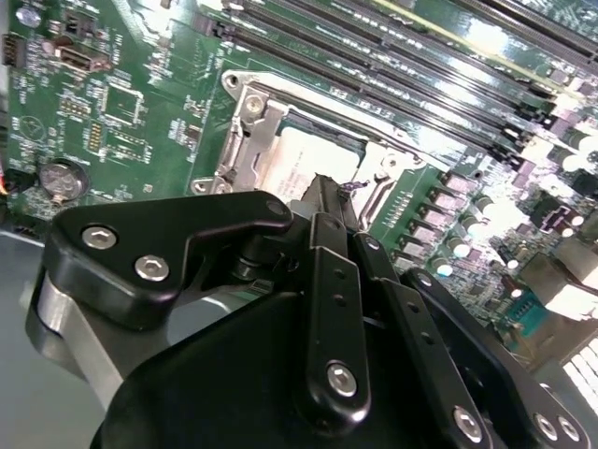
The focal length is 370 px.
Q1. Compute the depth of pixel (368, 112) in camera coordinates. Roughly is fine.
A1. I'd estimate 168mm.

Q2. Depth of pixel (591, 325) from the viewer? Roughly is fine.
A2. 188mm from the camera.

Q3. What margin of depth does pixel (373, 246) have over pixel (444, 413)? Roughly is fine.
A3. 54mm farther.

